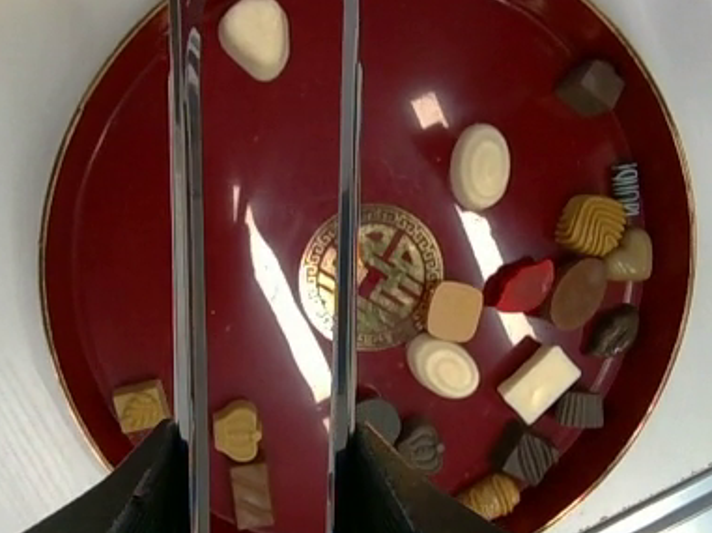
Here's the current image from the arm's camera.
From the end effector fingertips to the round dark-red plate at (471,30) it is 263 millimetres.
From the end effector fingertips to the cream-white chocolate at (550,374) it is 245 millimetres.
